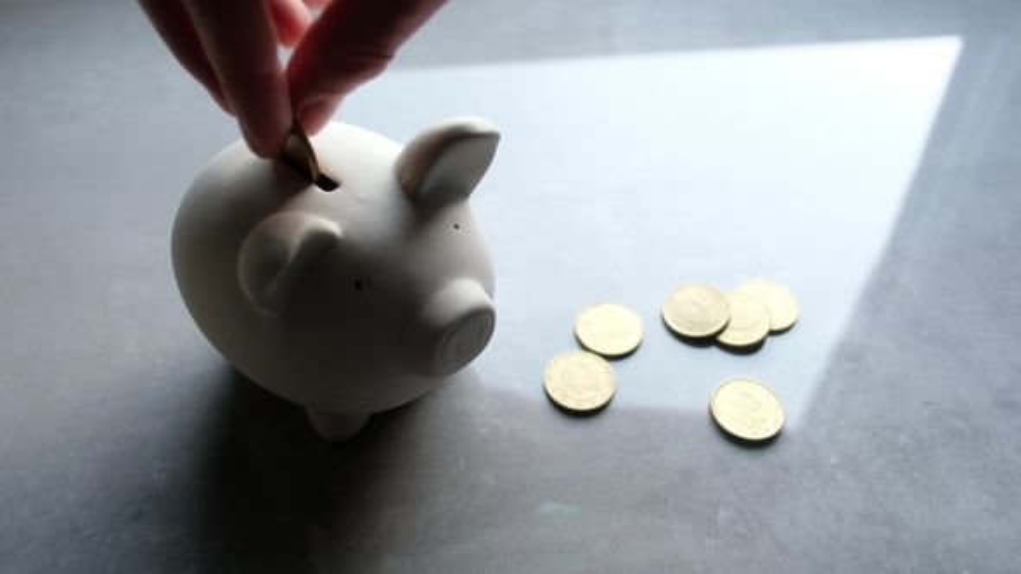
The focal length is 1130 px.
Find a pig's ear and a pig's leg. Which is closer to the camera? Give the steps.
Pig's ear: at (447, 156), depth ≈ 30.7 cm
Pig's leg: at (336, 424), depth ≈ 35.0 cm
Comparison: 30.7 < 35.0
Closer to the camera: pig's ear
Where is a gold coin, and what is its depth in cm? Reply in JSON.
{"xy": [580, 381], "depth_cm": 37.8}
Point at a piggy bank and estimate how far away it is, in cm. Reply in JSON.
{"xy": [341, 267], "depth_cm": 30.1}
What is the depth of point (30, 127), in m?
0.49
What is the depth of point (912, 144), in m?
0.48
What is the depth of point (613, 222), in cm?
44.2
